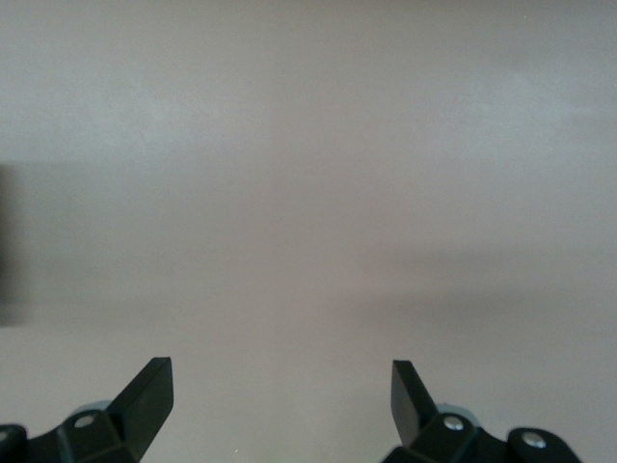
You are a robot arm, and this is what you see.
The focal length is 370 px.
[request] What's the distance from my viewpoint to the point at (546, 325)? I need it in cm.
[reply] Somewhere near 61.6 cm.
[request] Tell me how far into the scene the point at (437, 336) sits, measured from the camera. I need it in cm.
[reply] Around 61.3 cm.
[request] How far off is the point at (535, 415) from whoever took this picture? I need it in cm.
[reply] About 64.3 cm.
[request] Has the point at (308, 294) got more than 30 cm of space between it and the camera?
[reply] yes
